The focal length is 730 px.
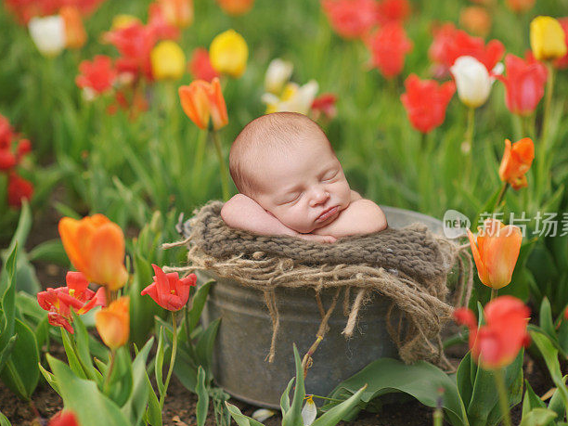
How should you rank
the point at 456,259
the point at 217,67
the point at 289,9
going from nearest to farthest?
1. the point at 456,259
2. the point at 217,67
3. the point at 289,9

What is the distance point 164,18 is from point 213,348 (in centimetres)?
199

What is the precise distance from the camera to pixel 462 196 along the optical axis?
2.11 metres

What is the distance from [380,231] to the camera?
66.4 inches

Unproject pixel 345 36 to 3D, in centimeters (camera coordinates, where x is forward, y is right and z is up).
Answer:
(371, 31, 89)

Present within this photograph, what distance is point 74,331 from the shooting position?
4.62 feet

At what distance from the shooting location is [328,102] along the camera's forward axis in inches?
101

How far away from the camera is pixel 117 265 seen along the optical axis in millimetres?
1151

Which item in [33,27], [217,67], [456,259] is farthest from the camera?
[33,27]

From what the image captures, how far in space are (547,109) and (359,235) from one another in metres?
0.79

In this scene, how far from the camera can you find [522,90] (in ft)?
6.51

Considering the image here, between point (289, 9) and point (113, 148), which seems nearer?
point (113, 148)

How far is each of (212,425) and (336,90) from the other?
1.96 metres

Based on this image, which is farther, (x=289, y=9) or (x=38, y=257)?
(x=289, y=9)

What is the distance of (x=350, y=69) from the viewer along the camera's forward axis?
381 centimetres

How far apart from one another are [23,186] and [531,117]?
5.77 ft

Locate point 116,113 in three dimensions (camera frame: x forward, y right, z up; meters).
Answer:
(2.91, -0.67, 0.39)

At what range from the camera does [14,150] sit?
274 cm

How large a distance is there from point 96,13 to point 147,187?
289 centimetres

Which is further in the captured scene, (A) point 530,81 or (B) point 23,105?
(B) point 23,105

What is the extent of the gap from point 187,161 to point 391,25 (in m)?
1.53

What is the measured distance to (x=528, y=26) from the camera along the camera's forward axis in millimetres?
4275

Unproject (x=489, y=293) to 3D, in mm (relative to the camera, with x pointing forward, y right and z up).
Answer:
(1830, 513, -202)
